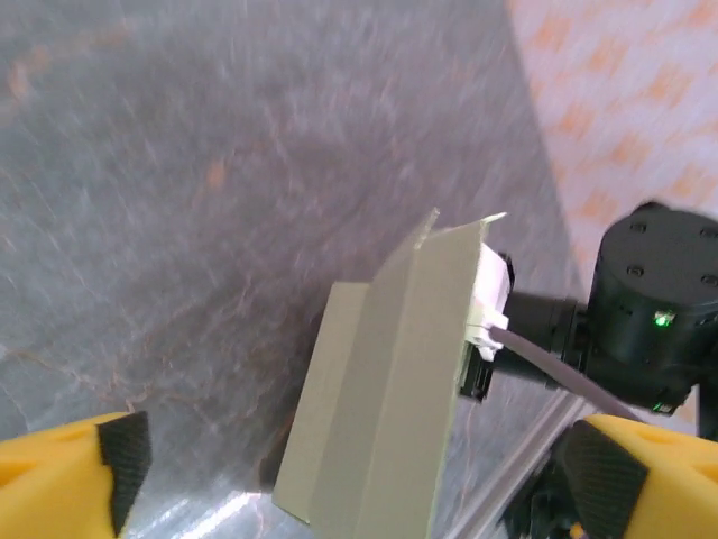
Check whether the distance from the camera to the surface at (594, 243) is below 10 in.
Options: No | Yes
Answer:
No
Say how far the surface at (67, 91) is from the surface at (291, 156).
Options: 3.3 in | 1.8 in | 5.9 in
Answer:
5.9 in
Looking at this photo, what's the depth of the surface at (146, 144)?
Options: 113.8 in | 51.8 in | 10.7 in | 23.6 in
Answer:
10.7 in
Are the camera and the surface at (112, 440) separated by more than 1 in?
Options: Yes | No
Answer:
Yes
Is the surface at (67, 91) in excess of 20 in from the lens?
Options: No | Yes
Answer:
No
Judging by depth only, is the surface at (291, 156) nearer to the viewer than the surface at (534, 442)?
Options: Yes | No
Answer:
Yes
the depth at the surface at (190, 368)?
Options: 43.9 in | 17.1 in | 10.7 in | 27.4 in
Answer:
10.7 in
Distance from the surface at (146, 144) to the surface at (534, 442)?
Options: 10.2 in | 20.6 in
Answer:
20.6 in
